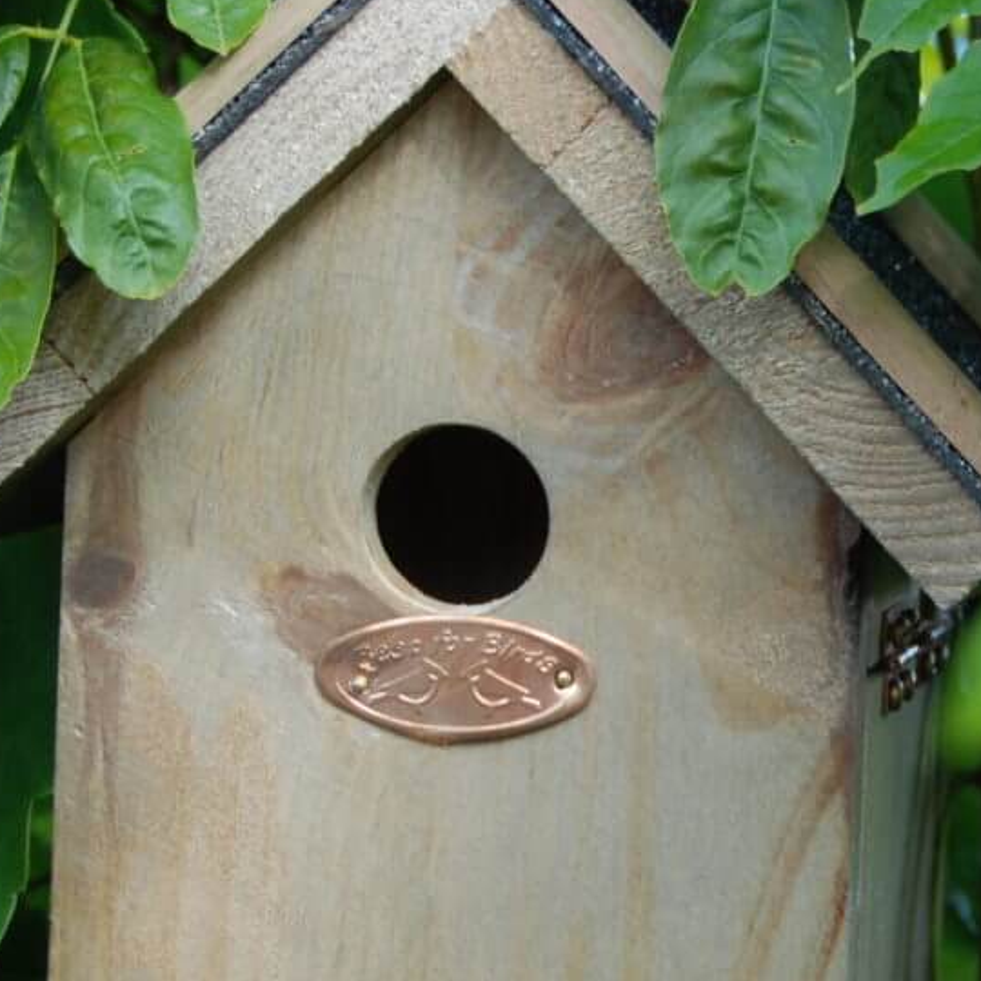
- camera-to-copper oval plaque located at x=456, y=676 distance: 64.2 cm
- depth gap the circular entrance hole located at x=460, y=513 vs the peaked roof located at x=587, y=117: 14.2 cm
- 3D dist the spot at pixel x=444, y=142 to the peaked roof located at x=587, y=117: 3.0 cm
- the wooden nest box located at x=489, y=834 distance from the copper oval plaque located at x=456, y=676: 2.6 cm
- depth of the spot at pixel x=593, y=453: 63.7 cm
- the wooden nest box located at x=489, y=834 camera range: 64.4 cm
- the spot at pixel x=422, y=75 distance from the circular entrance hole located at x=460, y=513: 14.9 cm
